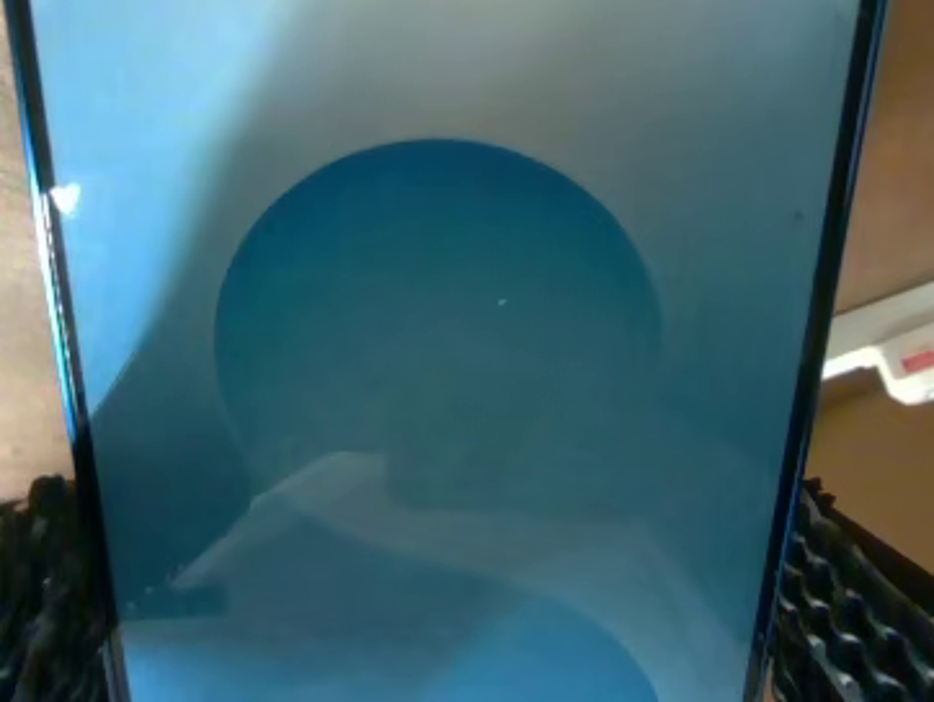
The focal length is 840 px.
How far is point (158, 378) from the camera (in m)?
0.080
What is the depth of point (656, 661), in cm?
9.2
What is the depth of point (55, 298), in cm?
7.8
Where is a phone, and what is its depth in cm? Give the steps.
Position in the image: (445, 42)
Opposite edges: (45, 247), (839, 247)
Apparent size = 839 − 45 = 794 px
Actual size ≈ 7.3 cm
Depth = focal length × actual size ÷ apparent size = 840 × 7.3 ÷ 794 = 7.7 cm
